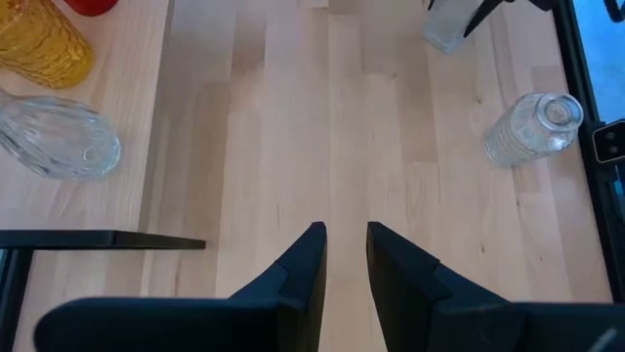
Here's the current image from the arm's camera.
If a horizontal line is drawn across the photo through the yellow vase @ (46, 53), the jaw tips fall below it.
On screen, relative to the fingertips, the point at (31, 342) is lower.
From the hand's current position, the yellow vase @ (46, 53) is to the left.
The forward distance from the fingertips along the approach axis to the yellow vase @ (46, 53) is 17.2 cm.
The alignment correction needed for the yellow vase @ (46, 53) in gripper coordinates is 22.6 cm to the left and 6.5 cm up.
